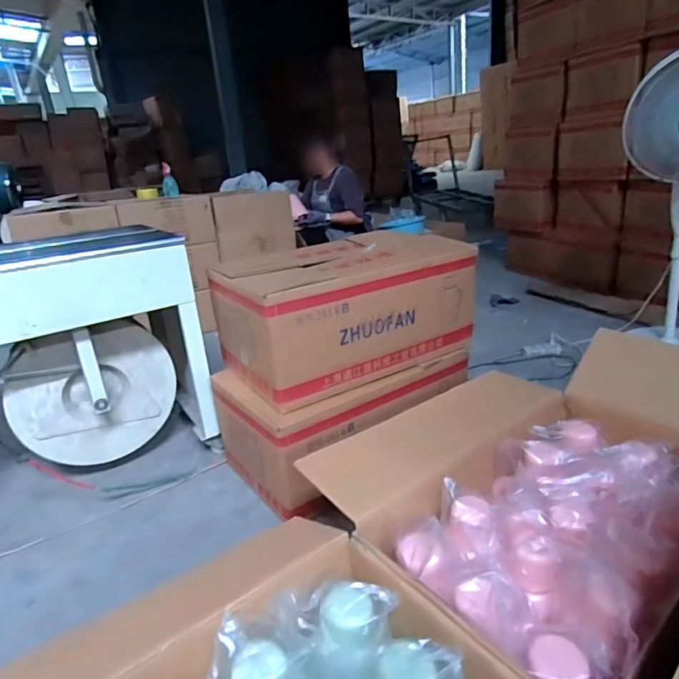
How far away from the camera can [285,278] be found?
1245 mm

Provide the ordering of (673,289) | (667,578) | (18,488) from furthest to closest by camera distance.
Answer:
(673,289) > (18,488) > (667,578)

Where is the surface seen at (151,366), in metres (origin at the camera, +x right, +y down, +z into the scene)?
(-0.623, 0.089, 1.632)

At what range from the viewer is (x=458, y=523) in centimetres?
93.0

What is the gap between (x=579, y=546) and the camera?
2.665 feet

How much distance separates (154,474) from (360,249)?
985 mm

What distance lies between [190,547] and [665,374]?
51.37 inches

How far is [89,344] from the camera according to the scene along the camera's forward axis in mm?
1392

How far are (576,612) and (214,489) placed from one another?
1.090m

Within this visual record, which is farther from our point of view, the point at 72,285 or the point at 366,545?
the point at 72,285

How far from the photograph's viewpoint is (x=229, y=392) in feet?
4.794

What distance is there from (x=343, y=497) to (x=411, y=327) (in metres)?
0.627

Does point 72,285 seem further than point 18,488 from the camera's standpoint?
No

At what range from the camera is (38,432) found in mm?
1466

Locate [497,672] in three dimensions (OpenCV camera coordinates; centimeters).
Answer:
(20.4, 42.9, 63.3)

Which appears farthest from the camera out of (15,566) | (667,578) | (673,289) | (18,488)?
(673,289)

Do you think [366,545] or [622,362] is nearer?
[366,545]

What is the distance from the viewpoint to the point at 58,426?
149.4cm

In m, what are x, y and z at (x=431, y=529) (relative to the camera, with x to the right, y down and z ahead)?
(0.162, 0.336, 0.869)

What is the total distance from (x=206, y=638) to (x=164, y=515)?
828mm

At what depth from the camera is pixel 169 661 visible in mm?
674

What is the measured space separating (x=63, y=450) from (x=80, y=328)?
0.423m

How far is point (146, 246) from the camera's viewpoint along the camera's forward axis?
1.415m
